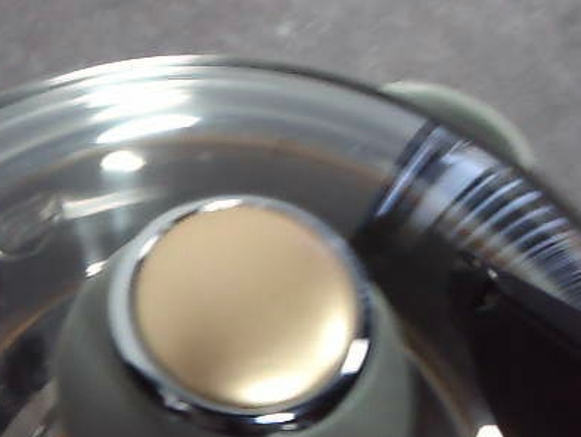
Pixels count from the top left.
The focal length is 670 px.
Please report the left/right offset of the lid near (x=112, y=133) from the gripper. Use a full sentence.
The off-center distance of the lid near (x=112, y=133) from the gripper centerline is 38mm to the left.
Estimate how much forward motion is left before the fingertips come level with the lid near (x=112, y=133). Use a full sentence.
The forward offset of the lid near (x=112, y=133) from the gripper's fingertips along the gripper's axis is 95mm.
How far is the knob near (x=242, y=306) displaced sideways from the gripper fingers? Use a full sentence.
The left/right displacement of the knob near (x=242, y=306) relative to the tool tip is 3mm to the right.
